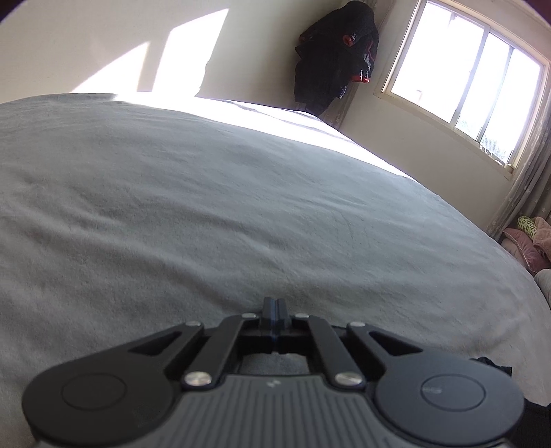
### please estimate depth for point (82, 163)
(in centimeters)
roughly 21.7 centimeters

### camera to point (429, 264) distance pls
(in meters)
roughly 0.323 meters

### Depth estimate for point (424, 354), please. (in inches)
roughly 2.6 inches

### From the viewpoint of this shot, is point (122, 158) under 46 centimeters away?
yes

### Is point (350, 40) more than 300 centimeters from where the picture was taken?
no

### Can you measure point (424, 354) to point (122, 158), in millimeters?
roughly 325 millimeters

